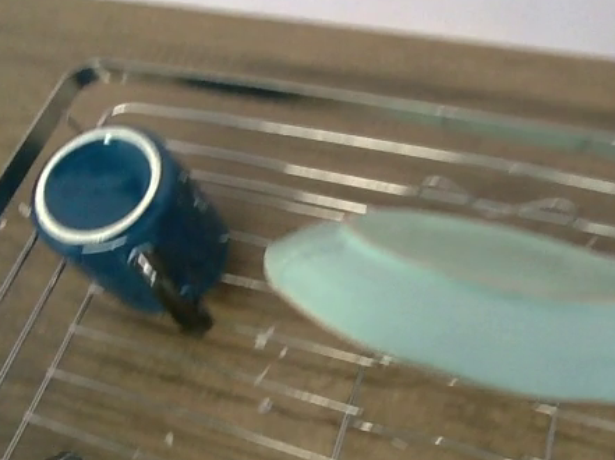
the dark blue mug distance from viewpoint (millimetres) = 281
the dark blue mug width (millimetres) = 82
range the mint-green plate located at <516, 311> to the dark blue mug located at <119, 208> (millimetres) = 207
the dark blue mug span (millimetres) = 118
